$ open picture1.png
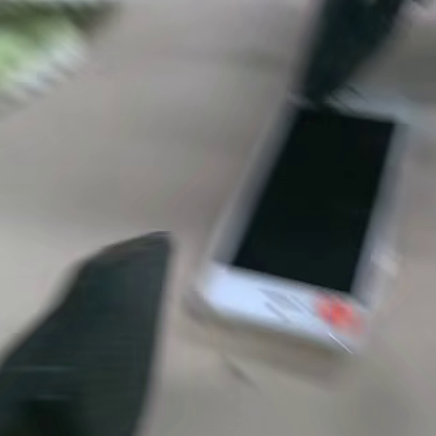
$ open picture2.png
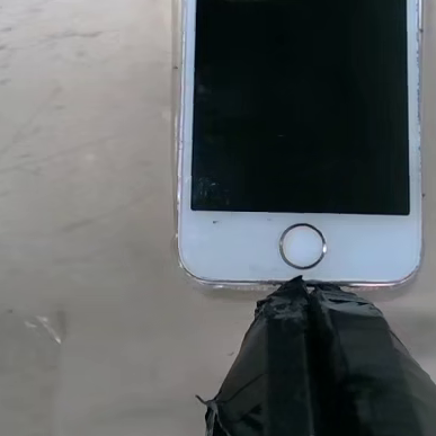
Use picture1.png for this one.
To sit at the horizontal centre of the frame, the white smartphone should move left.
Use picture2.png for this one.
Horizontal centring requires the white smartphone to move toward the left.
